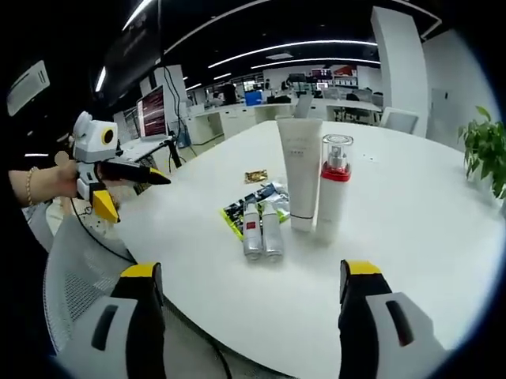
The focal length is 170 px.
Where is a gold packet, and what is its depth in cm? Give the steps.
Location: (255, 176)
Endpoints: (244, 178), (267, 174)
Span in pixels = √((267 − 244)² + (178 − 174)²) = 23 px
Physical span ≈ 6.6 cm
Depth = focal length × physical span ÷ span in pixels = 170 × 6.6 ÷ 23 = 48.8 cm
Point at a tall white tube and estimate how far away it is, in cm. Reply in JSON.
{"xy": [300, 174], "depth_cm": 22.8}
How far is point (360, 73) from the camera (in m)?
3.92
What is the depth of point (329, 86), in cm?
400.9
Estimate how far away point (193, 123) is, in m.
3.45
